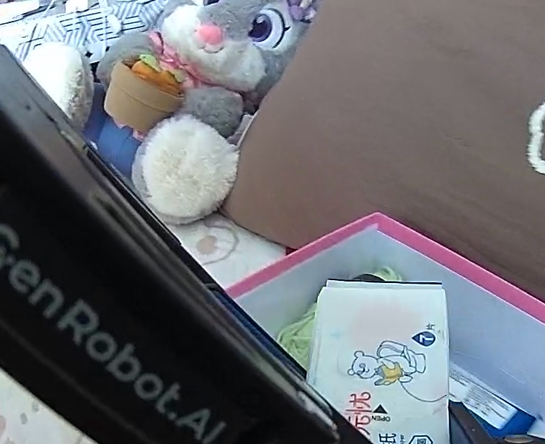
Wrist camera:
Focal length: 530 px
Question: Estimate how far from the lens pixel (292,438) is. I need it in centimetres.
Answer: 7.0 cm

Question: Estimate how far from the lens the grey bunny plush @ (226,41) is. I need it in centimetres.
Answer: 62.5 cm

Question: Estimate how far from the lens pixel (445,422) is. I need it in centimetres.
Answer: 12.1 cm

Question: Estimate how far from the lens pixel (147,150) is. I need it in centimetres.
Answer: 61.3 cm

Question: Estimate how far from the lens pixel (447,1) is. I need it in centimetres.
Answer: 45.5 cm

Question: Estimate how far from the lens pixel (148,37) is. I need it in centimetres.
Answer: 65.6 cm

